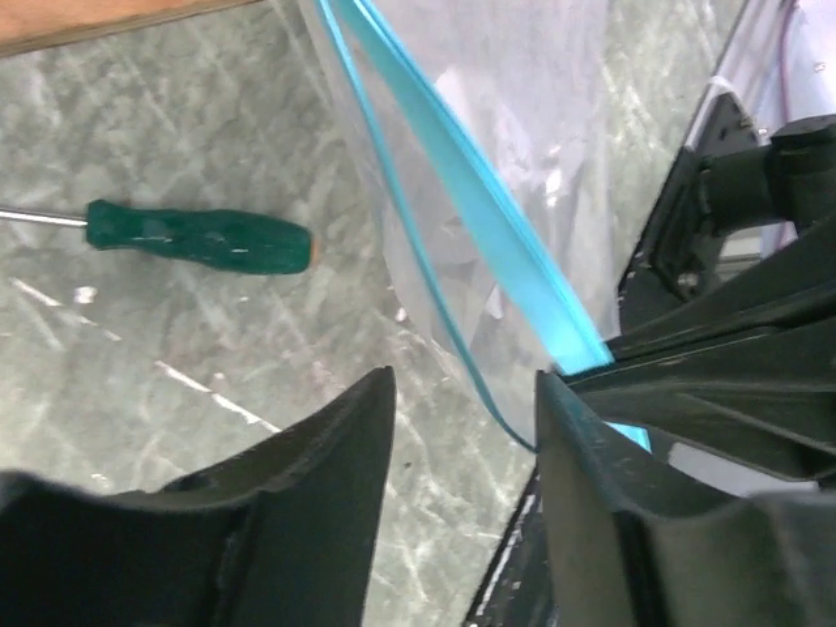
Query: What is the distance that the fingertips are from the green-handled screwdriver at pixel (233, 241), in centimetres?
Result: roughly 14.2 centimetres
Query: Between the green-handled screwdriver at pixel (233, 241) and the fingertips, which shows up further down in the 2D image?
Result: the fingertips
